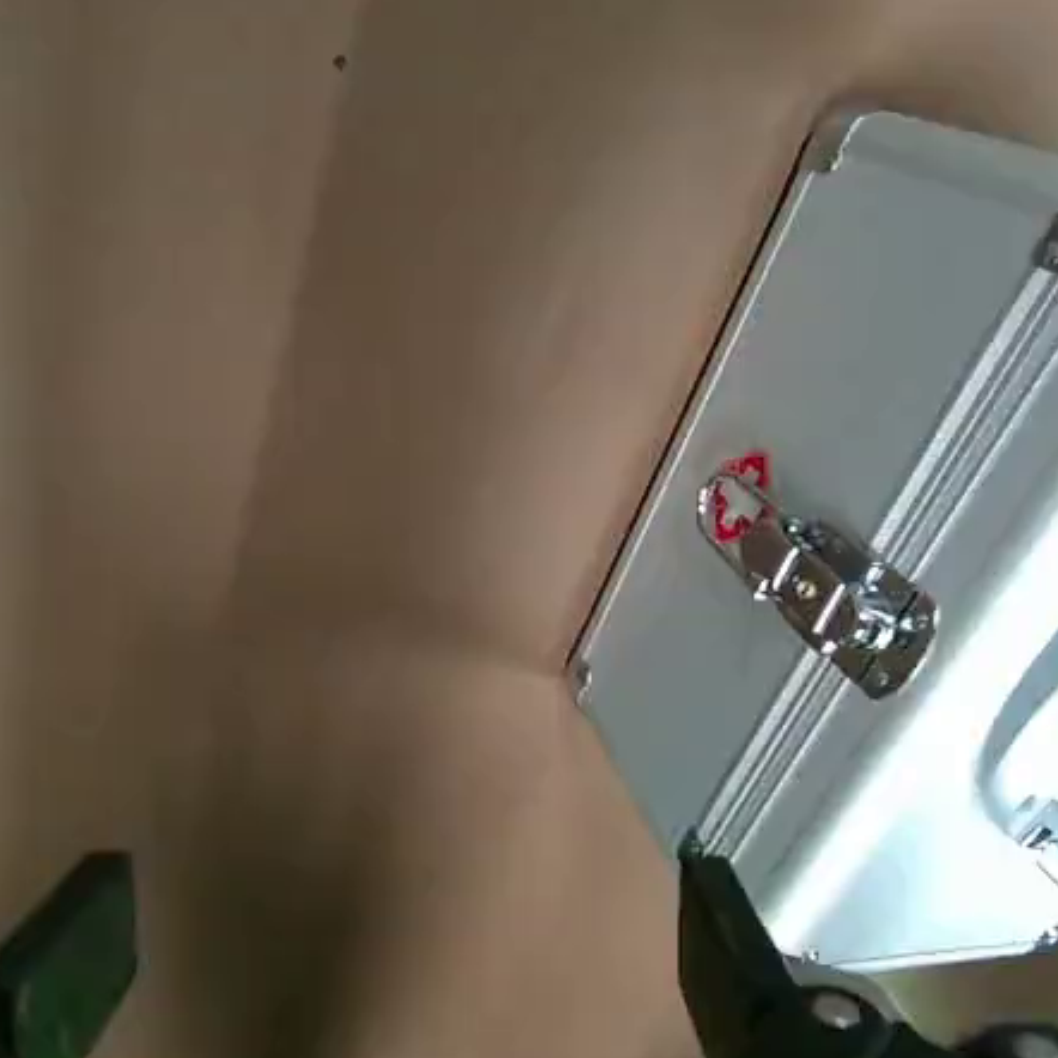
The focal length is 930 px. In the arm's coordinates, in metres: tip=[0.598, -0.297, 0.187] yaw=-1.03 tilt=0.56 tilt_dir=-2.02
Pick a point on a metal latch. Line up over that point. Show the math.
Metal latch: at (822, 575)
Going straight down, the gripper lands at: (259, 421)
Gap right in the image ≈ 0.143 m
Gap up in the image ≈ -0.023 m
Image right, in the arm's axes = (cos(yaw), sin(yaw)) = (cos(-1.03), sin(-1.03)) = (0.515, -0.857)
Image up, in the arm's axes = (-sin(yaw), cos(yaw)) = (0.857, 0.515)
Move = gap right * image right + gap up * image up = 0.143 * (0.515, -0.857) + (-0.023) * (0.857, 0.515) = (0.054, -0.134) m
Goal = tip + move = (0.598, -0.297) + (0.054, -0.134) = (0.652, -0.431) m
Distance to move = sqrt(0.054^2 + (-0.134)^2) = 0.144 m
Lined up already (within 0.02 m)? 0.144 >= 0.02, so no
